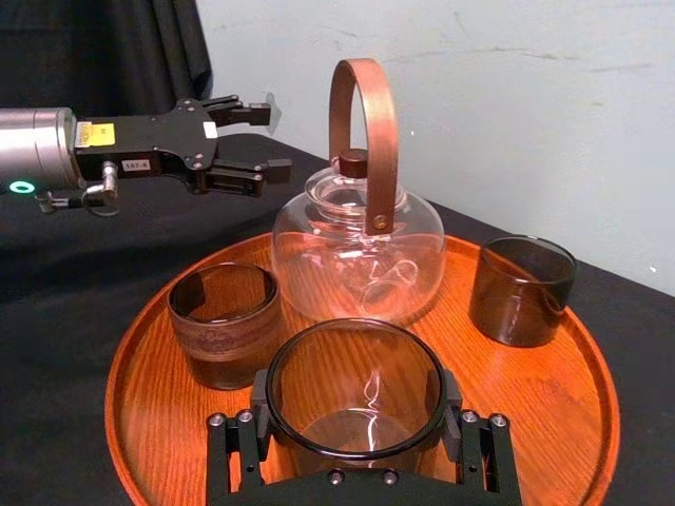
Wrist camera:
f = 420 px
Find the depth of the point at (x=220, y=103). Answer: I'd estimate 0.360 m.
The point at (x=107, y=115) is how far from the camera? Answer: 0.906 m, roughly.
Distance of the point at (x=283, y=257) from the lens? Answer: Depth: 0.318 m.
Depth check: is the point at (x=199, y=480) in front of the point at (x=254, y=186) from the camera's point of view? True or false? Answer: True.
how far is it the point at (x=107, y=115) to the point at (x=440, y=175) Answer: Straight line: 0.774 m.
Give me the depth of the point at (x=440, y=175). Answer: It's 0.525 m away.
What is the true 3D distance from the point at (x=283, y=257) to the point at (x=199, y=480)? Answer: They're about 0.157 m apart.
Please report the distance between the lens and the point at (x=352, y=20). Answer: Roughly 0.550 m from the viewpoint.
